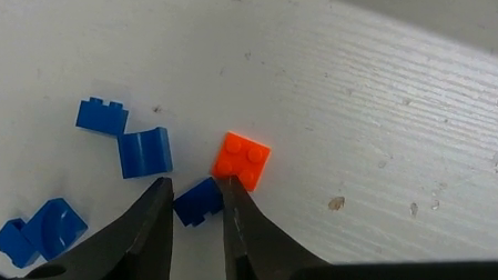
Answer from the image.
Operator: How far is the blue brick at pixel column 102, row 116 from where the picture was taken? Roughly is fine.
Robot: 155 millimetres
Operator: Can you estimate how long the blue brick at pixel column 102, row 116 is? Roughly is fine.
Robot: 18 millimetres
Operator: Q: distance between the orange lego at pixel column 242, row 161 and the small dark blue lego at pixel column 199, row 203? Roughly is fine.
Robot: 21 millimetres
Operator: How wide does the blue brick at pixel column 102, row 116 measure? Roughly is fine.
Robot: 11 millimetres
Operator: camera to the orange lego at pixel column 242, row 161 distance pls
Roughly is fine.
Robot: 151 millimetres
